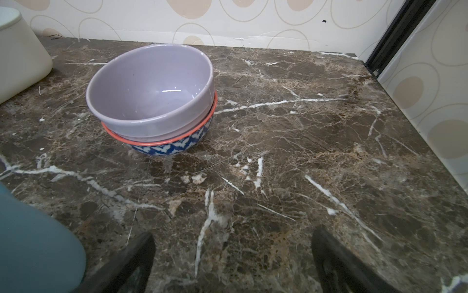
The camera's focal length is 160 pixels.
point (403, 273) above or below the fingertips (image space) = below
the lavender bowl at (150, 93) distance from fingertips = 7.0 inches
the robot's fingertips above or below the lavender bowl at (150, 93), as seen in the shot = below
